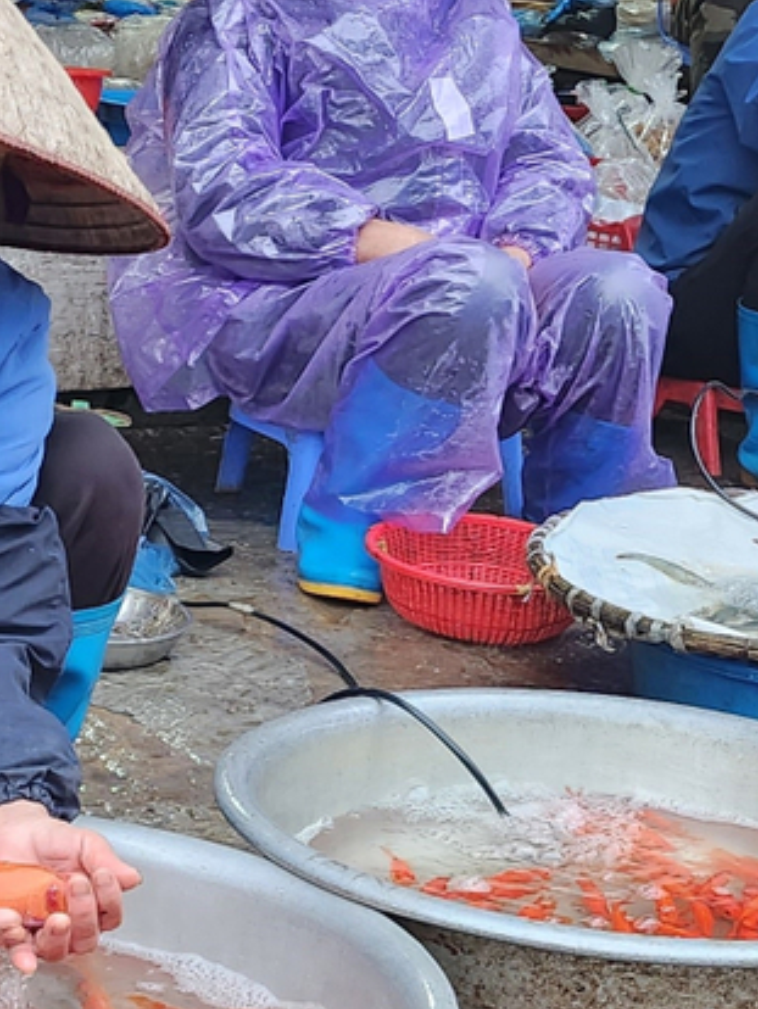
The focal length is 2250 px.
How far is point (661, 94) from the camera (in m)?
5.938
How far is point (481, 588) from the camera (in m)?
3.672
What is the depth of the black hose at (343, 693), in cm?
254.9
